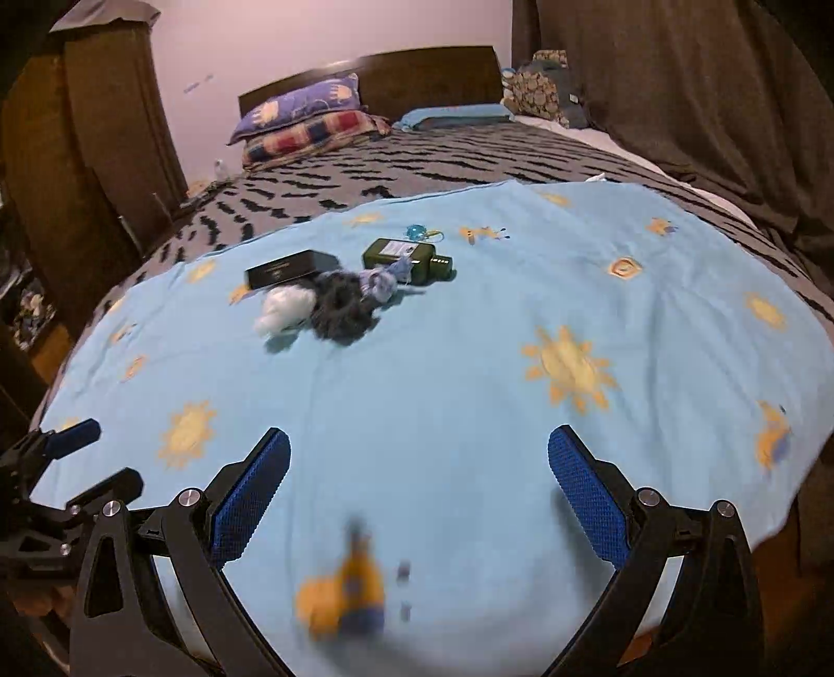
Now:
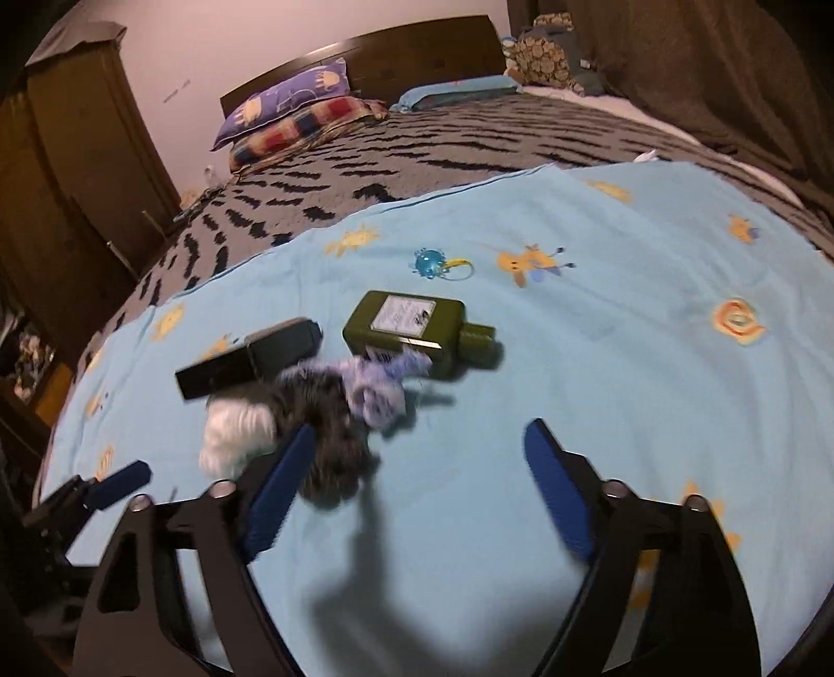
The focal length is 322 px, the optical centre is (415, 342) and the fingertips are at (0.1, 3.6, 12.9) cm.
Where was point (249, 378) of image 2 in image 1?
[300, 276]
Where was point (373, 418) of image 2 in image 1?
[379, 292]
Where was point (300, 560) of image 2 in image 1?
[324, 370]
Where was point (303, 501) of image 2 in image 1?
[329, 340]
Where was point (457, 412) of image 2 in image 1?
[427, 297]
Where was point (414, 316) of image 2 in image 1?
[405, 249]
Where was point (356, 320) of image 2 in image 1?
[370, 250]
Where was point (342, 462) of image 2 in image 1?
[359, 313]
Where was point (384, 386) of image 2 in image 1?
[387, 274]
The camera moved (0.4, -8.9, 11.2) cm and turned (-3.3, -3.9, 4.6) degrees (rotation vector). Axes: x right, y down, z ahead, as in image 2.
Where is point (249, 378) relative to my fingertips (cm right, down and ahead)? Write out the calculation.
Match in image 1: (300, 276)
Lens distortion: too large to triangulate
Estimated depth: about 15.0 cm
Right of the camera: about -8.6 cm
Down from the camera: about 1.9 cm
From the fingertips = (right, down, depth) - fingertips = (-8.6, 1.9, 15.0) - (0.1, 3.6, 12.9) = (-8.7, -1.7, 2.1) cm
Between the fingers? no
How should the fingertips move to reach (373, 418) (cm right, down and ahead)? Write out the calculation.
Match in image 1: (379, 292)
Lens distortion: small
With the camera's turn undone = (379, 292) rotated by (3.3, 3.9, -4.6) degrees = (396, 275)
Disparity in y = 275 - 418 = -143 px
Pixels from centre = 275 - 342 = -67 px
Depth = (focal length * move down - pixels from centre * move ahead) / disparity = (322 * (-8.9) - (-67) * 11.2) / (-143) = (-2865.8 - (-750.4)) / (-143) = -2115.4 / (-143) = 14.8 cm
Right of the camera = (x - centre x) * depth / focal length = (373 - 415) * 14.8 / 322 = -1.9 cm
Down from the camera = (y - centre y) * depth / focal length = (418 - 342) * 14.8 / 322 = 3.5 cm
From the fingertips = (right, down, depth) - fingertips = (-1.9, 3.5, 14.8) - (0.1, 3.6, 12.9) = (-2.0, -0.1, 1.9) cm
Between the fingers? no
